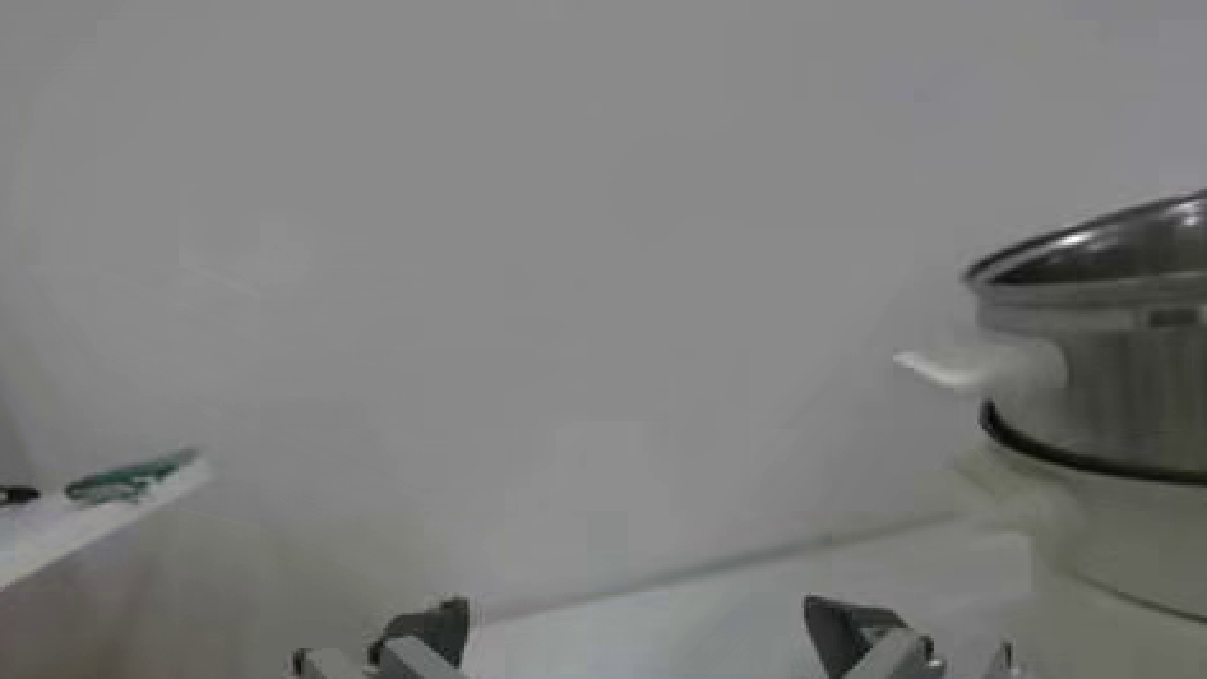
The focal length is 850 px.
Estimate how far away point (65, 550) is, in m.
0.464
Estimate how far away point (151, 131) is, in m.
0.683
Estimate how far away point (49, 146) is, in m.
0.694
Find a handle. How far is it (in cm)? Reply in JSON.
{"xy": [986, 363], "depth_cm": 33.3}
